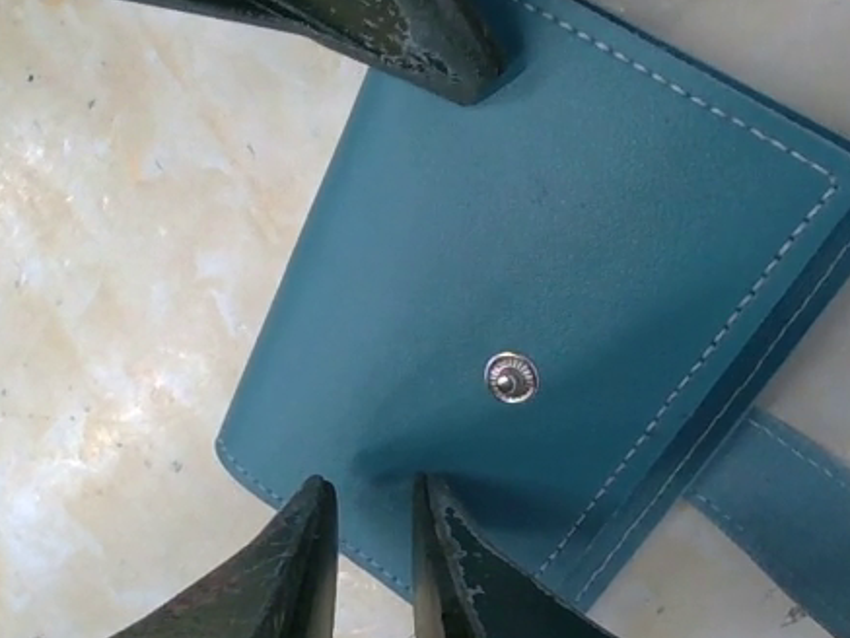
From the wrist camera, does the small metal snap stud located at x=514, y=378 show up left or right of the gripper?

right

